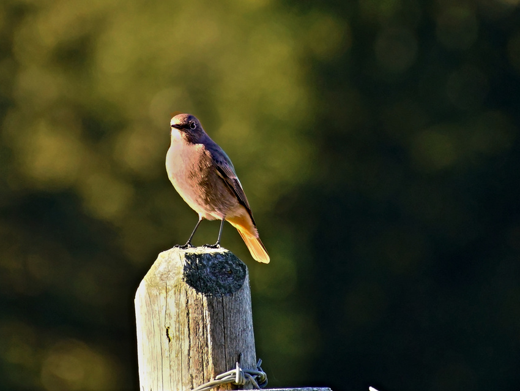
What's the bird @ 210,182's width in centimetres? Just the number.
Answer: 4.5
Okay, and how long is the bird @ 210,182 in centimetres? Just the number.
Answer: 13.0
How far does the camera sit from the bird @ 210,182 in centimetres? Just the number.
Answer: 100.1
